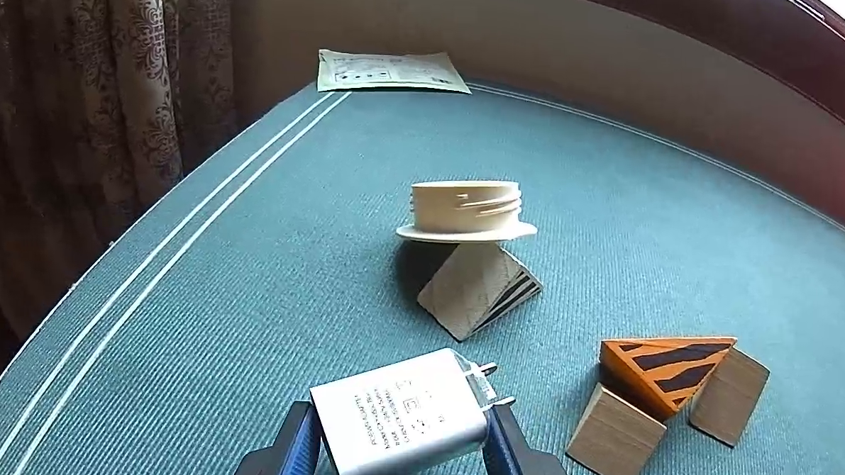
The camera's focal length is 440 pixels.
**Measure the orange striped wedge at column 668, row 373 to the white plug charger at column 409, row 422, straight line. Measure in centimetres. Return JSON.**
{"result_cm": 10.0}

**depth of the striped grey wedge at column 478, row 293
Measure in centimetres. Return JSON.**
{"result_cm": 17.9}

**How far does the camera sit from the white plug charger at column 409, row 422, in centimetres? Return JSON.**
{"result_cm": 11.0}

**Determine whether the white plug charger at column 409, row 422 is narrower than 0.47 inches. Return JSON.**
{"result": false}

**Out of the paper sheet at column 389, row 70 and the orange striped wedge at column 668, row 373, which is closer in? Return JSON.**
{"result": "orange striped wedge"}

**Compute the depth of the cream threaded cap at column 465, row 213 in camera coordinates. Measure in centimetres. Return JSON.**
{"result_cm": 17.7}

